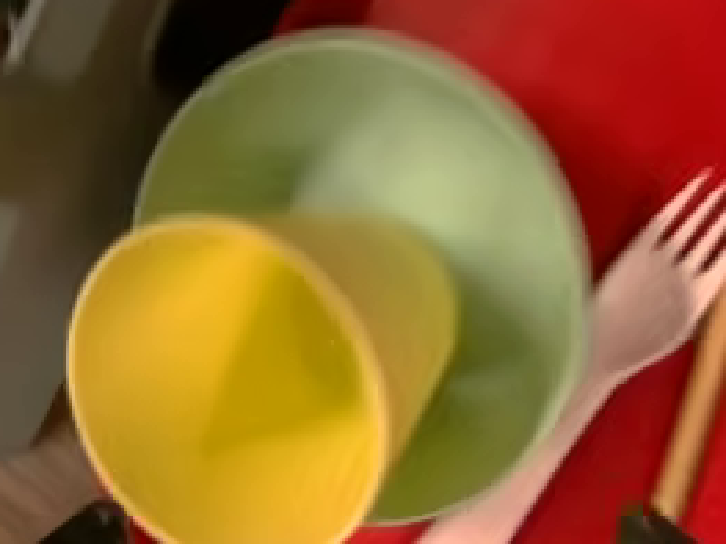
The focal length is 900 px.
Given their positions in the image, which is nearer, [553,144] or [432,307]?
[432,307]

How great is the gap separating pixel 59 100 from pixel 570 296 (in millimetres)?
133

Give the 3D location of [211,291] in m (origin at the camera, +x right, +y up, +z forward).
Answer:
(-0.034, -0.004, 0.200)

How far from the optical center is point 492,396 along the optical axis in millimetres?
219

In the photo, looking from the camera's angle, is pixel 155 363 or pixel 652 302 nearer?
pixel 155 363

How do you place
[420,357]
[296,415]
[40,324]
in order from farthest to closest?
[40,324] > [296,415] > [420,357]

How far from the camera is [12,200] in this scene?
231 mm

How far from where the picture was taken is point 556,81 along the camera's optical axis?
0.763 feet

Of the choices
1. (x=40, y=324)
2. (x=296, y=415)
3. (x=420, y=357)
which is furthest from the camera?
(x=40, y=324)

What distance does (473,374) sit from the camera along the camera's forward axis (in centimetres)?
22.5

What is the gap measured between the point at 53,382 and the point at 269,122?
13.5cm

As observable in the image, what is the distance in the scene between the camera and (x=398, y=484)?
0.716 feet

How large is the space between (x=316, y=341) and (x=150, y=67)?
87mm

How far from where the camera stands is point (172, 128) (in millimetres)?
224

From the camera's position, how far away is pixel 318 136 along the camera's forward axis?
0.759ft

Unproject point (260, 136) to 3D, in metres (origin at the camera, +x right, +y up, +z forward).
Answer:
(-0.026, 0.035, 0.230)

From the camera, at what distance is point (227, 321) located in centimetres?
20.7

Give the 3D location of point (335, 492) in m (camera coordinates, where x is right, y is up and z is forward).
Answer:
(-0.006, -0.045, 0.188)

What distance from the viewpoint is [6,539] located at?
340 mm

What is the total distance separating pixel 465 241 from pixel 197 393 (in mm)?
75

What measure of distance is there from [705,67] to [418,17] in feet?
0.251

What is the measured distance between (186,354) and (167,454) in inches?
0.88

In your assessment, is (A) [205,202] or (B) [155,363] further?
(A) [205,202]
